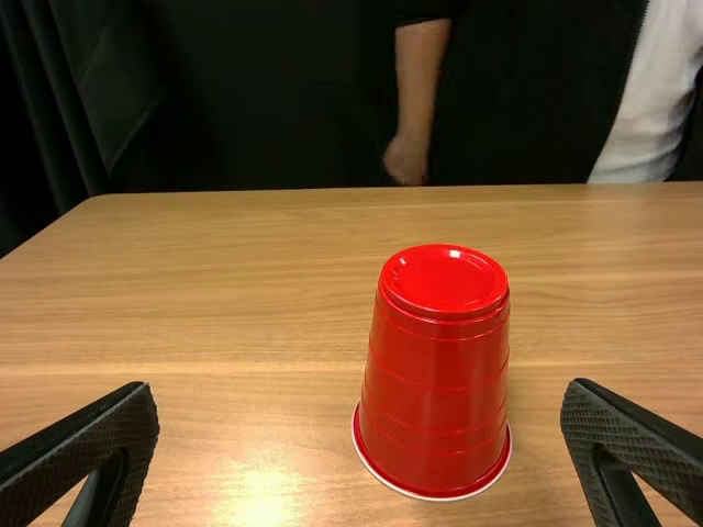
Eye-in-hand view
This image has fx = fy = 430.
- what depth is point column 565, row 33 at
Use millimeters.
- 546 millimeters or so.
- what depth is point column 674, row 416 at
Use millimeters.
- 266 millimeters or so.
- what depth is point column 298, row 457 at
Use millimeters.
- 250 millimeters or so.
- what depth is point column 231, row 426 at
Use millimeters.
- 269 millimeters or so.
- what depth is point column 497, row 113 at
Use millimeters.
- 606 millimeters or so.
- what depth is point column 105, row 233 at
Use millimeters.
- 509 millimeters or so.
